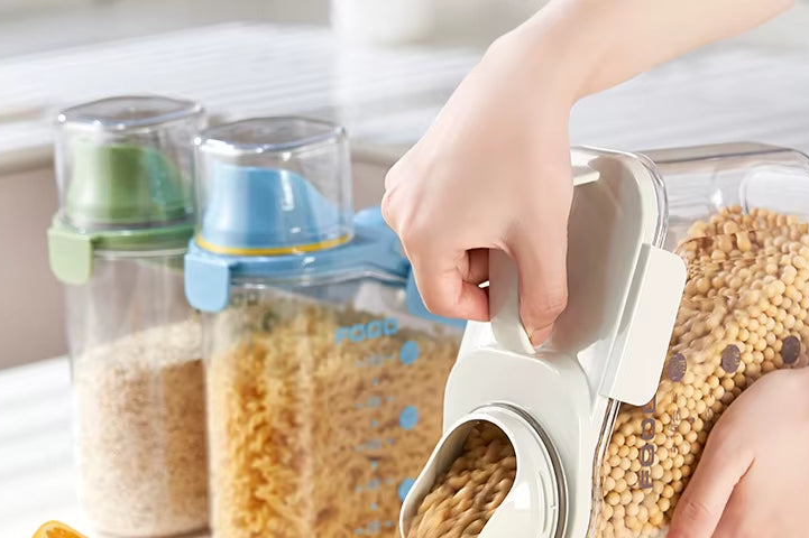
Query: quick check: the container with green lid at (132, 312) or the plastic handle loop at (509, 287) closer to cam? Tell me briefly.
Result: The plastic handle loop is closer to the camera.
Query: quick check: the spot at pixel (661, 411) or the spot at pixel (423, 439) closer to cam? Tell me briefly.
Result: The spot at pixel (661, 411) is closer to the camera.
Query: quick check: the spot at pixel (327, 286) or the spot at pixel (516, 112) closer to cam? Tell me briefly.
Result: The spot at pixel (516, 112) is closer to the camera.
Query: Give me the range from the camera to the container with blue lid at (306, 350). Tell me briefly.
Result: It's about 1.27 m away.
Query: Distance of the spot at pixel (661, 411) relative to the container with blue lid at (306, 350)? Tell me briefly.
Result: Around 0.27 m, point to point.
